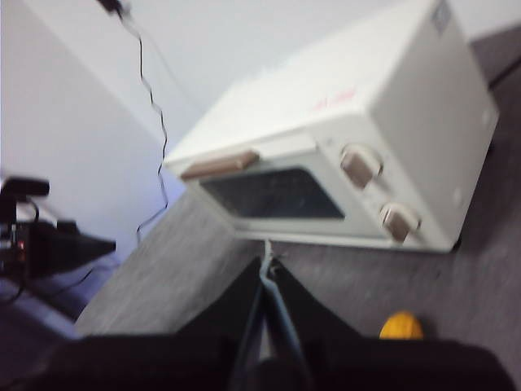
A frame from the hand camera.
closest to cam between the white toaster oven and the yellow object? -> the white toaster oven
